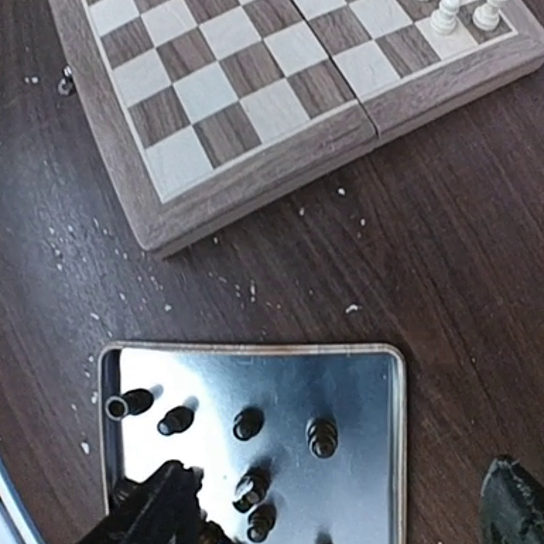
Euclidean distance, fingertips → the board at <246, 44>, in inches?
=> Close to 9.6 in.
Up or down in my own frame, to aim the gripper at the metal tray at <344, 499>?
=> The gripper should go down.
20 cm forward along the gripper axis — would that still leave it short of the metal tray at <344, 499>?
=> Nope.
